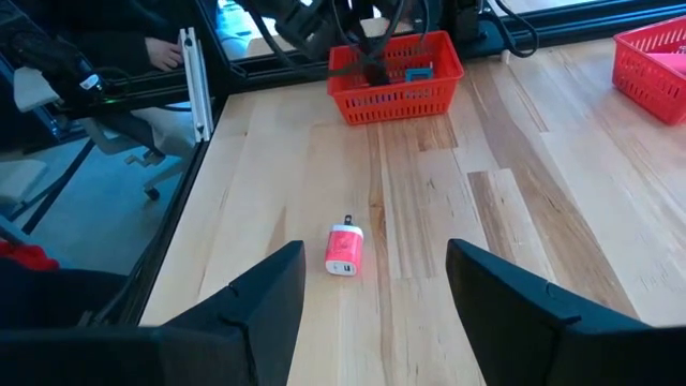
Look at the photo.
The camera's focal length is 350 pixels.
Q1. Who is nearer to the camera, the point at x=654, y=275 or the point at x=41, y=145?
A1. The point at x=654, y=275.

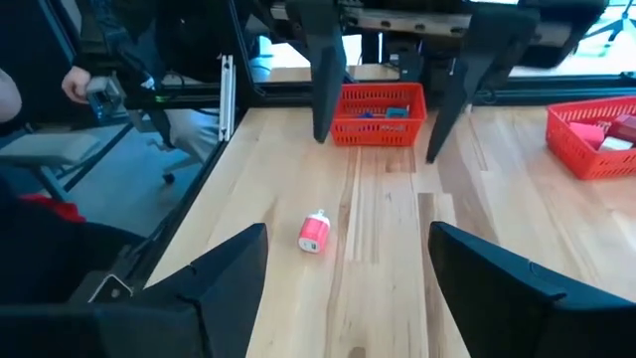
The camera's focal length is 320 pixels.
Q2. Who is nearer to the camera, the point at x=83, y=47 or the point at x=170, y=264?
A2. The point at x=170, y=264.

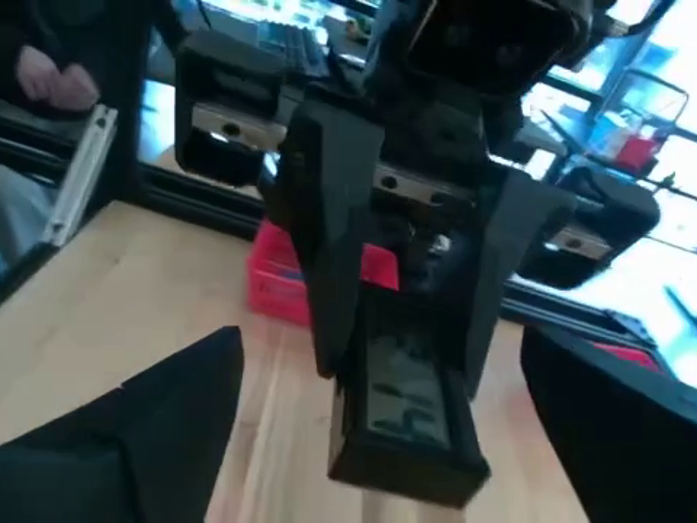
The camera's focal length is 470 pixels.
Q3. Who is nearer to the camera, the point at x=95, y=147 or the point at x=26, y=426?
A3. The point at x=26, y=426.

